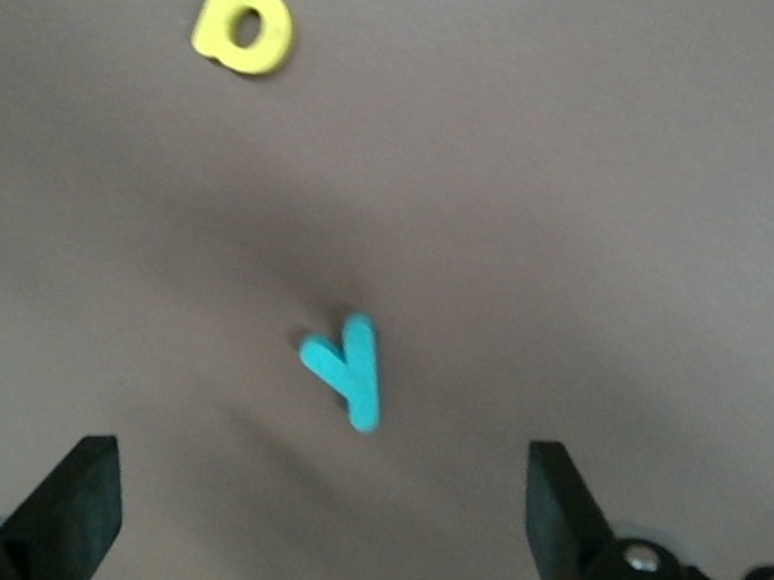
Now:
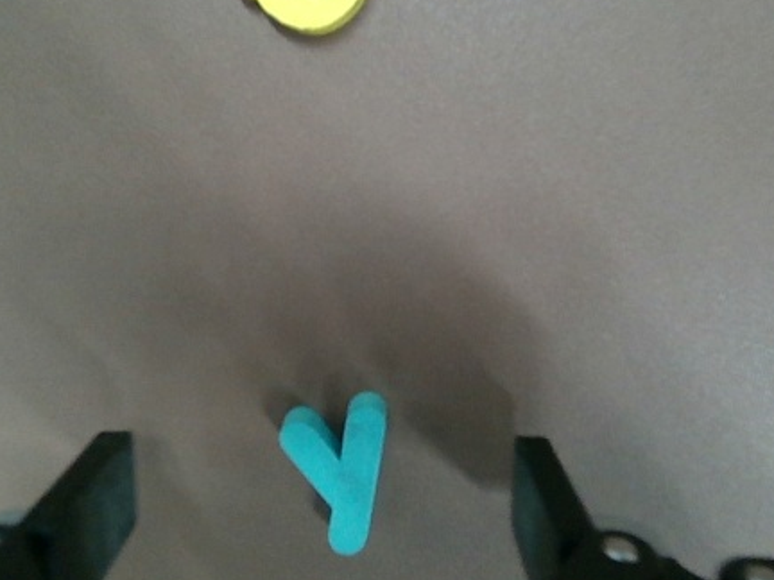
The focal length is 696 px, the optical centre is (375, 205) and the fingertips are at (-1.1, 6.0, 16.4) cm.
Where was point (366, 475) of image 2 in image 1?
[367, 373]
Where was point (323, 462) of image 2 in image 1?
[335, 368]
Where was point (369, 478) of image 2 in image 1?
[370, 375]
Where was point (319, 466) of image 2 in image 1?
[333, 371]
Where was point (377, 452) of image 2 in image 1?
[371, 355]
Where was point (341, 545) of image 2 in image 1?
[361, 424]
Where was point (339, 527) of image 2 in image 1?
[356, 412]
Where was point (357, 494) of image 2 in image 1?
[364, 388]
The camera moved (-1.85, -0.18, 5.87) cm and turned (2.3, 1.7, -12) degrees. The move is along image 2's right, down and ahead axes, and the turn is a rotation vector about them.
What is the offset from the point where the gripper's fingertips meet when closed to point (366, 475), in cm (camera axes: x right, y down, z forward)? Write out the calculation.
Same point in image 1: (367, 373)
Lens distortion: small
Corrected for the turn = (367, 373) rotated by (-2.3, -1.7, 12) degrees = (308, 395)
Disparity in y = 395 - 475 = -80 px
Pixels from centre = 395 - 205 = 190 px
Depth = (focal length * move down - pixels from centre * move ahead) / disparity = (696 * (-0.18) - 190 * 5.87) / (-80) = (-125.28 - 1115.3) / (-80) = -1240.58 / (-80) = 15.5 cm
Right of the camera = (x - centre x) * depth / focal length = (366 - 375) * 15.5 / 696 = -0.2 cm
Down from the camera = (y - centre y) * depth / focal length = (475 - 205) * 15.5 / 696 = 6.0 cm
Offset = (right, down, depth) - fingertips = (-0.2, 6.0, 15.5) - (-1.1, 6.0, 16.4) = (0.9, 0.0, -0.9) cm
Is that point where the fingertips would close? yes
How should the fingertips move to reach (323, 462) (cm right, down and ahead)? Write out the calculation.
Same point in image 1: (335, 368)
Lens distortion: small
Corrected for the turn = (335, 368) rotated by (-2.3, -1.7, 12) degrees = (277, 384)
Disparity in y = 384 - 462 = -78 px
Pixels from centre = 384 - 205 = 179 px
Depth = (focal length * move down - pixels from centre * move ahead) / disparity = (696 * (-0.18) - 179 * 5.87) / (-78) = (-125.28 - 1050.73) / (-78) = -1176.01 / (-78) = 15.1 cm
Right of the camera = (x - centre x) * depth / focal length = (323 - 375) * 15.1 / 696 = -1.1 cm
Down from the camera = (y - centre y) * depth / focal length = (462 - 205) * 15.1 / 696 = 5.6 cm
Offset = (right, down, depth) - fingertips = (-1.1, 5.6, 15.1) - (-1.1, 6.0, 16.4) = (0.0, -0.4, -1.3) cm
Is that point where the fingertips would close? yes
